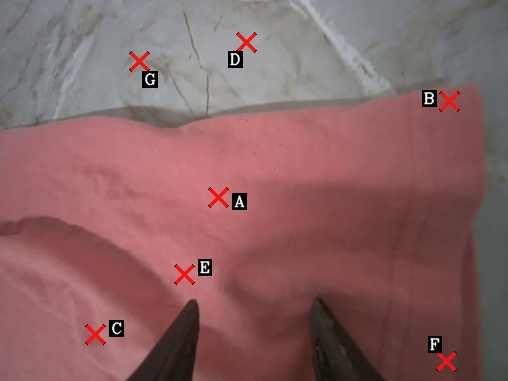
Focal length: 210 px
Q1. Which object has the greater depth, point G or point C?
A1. Point G

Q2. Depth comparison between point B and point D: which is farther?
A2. Point D

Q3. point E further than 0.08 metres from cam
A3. Yes

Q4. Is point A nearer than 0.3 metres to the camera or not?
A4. Yes

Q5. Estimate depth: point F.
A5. 0.078 metres

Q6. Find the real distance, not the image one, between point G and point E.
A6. 0.165 metres

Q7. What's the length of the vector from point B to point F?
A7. 0.097 metres

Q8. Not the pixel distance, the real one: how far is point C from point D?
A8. 0.201 metres

